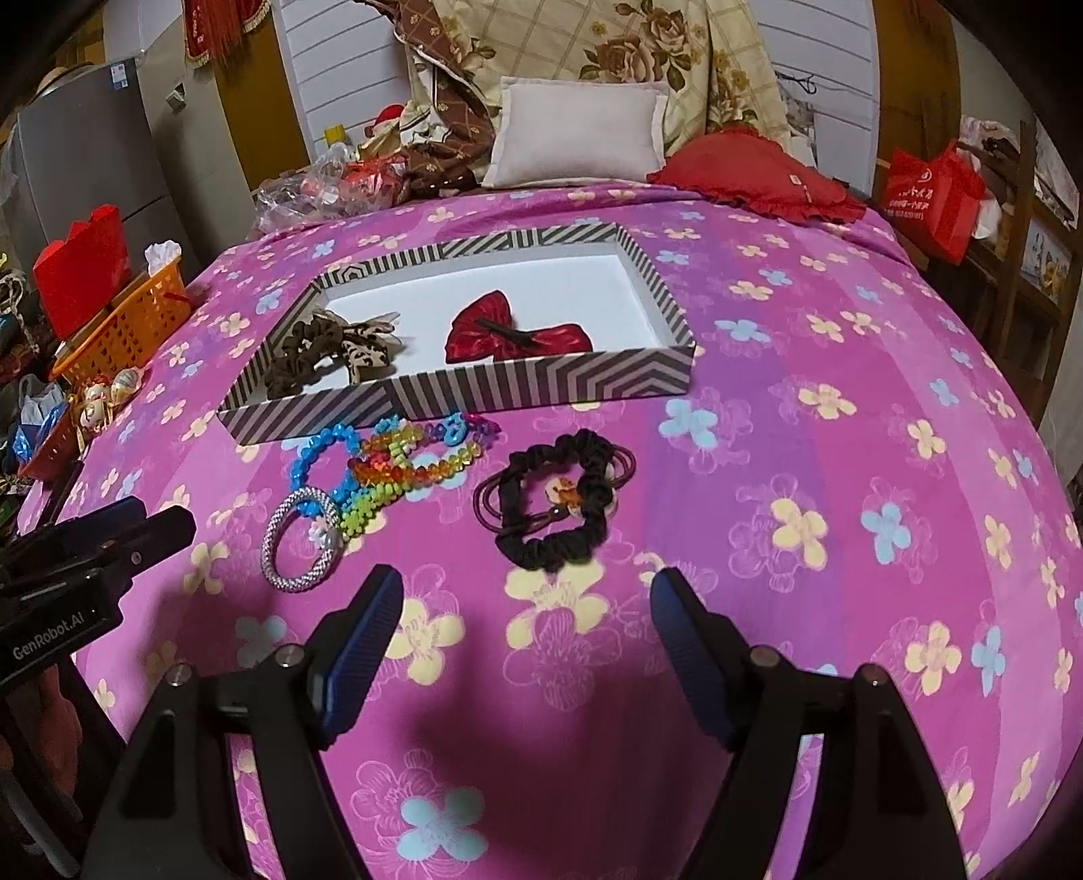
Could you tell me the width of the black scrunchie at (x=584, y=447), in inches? ~2.9 in
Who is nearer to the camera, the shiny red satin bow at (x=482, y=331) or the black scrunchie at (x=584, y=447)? The black scrunchie
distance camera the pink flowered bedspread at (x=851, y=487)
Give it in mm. ~177 mm
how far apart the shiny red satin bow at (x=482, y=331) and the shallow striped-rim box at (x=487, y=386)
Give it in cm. ~6.7 cm
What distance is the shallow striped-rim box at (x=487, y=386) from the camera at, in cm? ~23.0 cm
